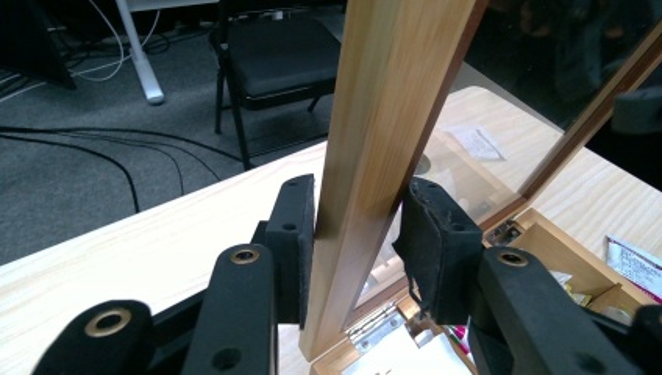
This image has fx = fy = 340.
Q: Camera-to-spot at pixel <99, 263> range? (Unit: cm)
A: 29.9 cm
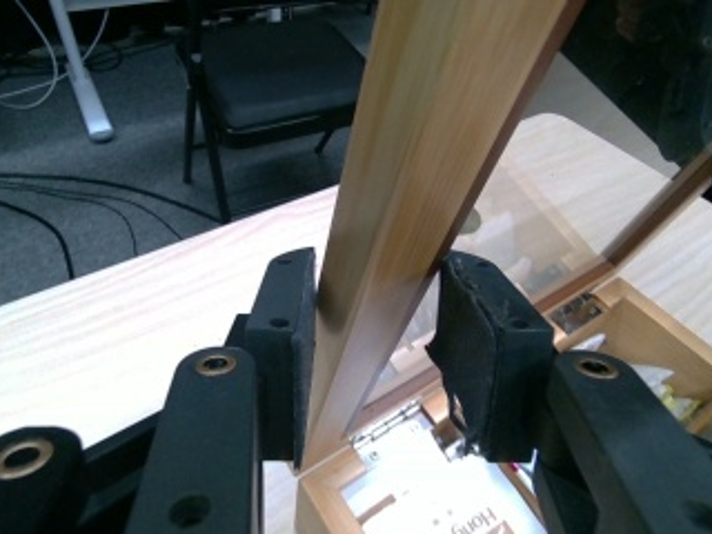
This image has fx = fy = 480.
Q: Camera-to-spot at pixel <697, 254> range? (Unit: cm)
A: 43.7 cm
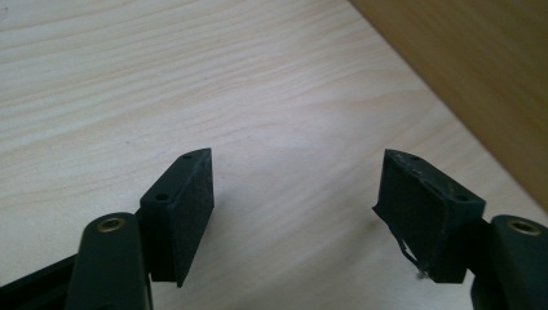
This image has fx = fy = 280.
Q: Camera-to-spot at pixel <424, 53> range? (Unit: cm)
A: 13.5 cm
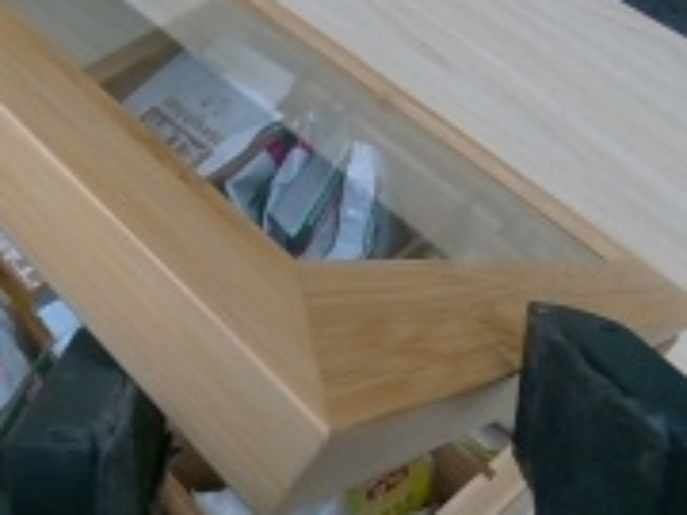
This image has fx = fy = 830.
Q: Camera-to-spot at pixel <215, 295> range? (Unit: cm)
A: 8.2 cm
